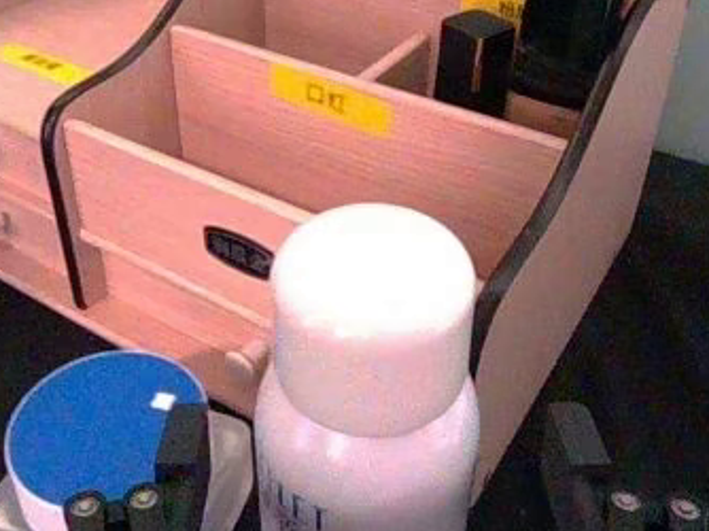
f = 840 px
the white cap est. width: 0.032 m
